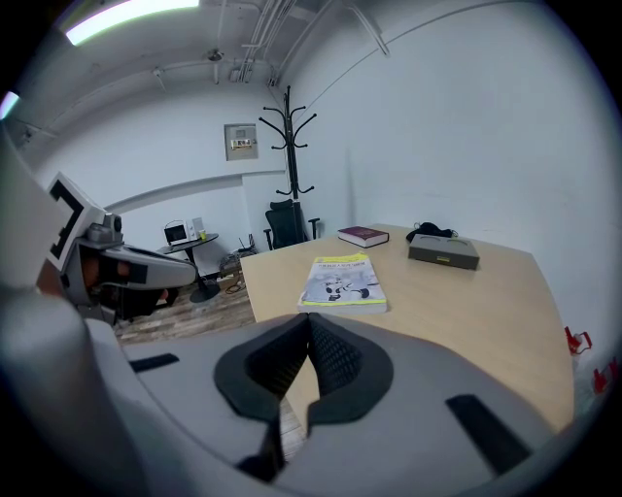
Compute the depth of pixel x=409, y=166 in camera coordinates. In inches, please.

28.9 inches

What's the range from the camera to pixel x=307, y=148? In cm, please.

158.2 centimetres

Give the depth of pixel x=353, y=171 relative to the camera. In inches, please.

44.6 inches

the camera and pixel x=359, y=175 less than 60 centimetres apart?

no

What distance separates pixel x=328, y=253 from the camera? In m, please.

0.595 metres

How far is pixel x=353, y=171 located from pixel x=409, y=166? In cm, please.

48.7 centimetres

